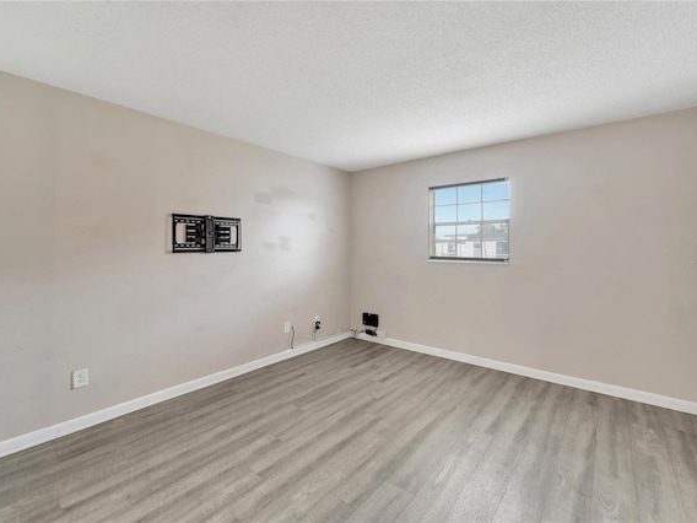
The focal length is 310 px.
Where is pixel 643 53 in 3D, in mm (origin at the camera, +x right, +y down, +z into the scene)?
(1752, -1234, 1859)

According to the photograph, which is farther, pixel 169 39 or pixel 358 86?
pixel 358 86

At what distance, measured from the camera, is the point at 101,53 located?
74.5 inches

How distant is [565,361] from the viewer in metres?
3.12

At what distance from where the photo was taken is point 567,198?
3101mm

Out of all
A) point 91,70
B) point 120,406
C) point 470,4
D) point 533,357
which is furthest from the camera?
point 533,357

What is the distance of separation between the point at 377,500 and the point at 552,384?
237 centimetres

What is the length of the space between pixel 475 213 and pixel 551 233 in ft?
2.77

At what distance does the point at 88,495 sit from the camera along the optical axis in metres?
1.70

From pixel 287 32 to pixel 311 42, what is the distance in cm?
14

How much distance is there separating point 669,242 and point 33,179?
4.98 m

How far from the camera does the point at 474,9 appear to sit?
153 centimetres

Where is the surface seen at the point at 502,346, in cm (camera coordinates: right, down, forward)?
(172, 96, 349)

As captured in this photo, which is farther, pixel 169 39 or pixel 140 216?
pixel 140 216

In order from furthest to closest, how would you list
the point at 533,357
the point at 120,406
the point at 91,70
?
the point at 533,357 > the point at 120,406 > the point at 91,70

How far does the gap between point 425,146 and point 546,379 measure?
9.25 feet

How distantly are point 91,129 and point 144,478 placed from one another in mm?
2506

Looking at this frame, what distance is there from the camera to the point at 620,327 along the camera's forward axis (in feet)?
9.41

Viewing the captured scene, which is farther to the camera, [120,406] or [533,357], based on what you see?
[533,357]

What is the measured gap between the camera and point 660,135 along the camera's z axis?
2.70 m

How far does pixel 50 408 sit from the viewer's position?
7.35 ft

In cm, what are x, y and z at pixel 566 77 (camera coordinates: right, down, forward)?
(149, -125, 214)

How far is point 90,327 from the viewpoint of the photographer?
7.92 ft
